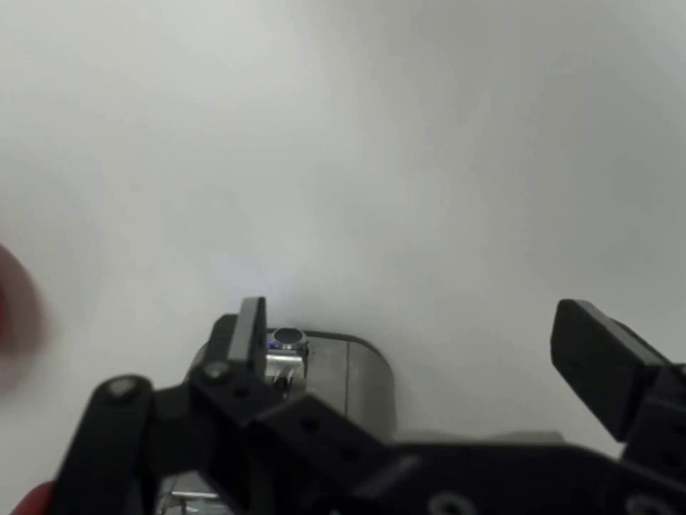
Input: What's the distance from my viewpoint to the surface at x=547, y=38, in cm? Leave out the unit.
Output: 32.6
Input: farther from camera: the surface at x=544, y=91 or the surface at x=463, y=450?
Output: surface at x=544, y=91
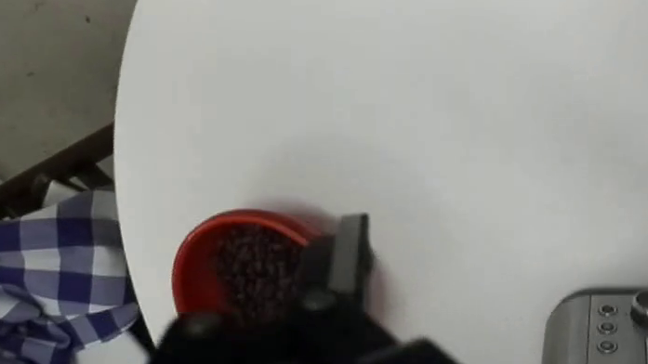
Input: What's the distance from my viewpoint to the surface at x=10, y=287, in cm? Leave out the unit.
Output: 106.0
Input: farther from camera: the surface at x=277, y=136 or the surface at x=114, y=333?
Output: surface at x=114, y=333
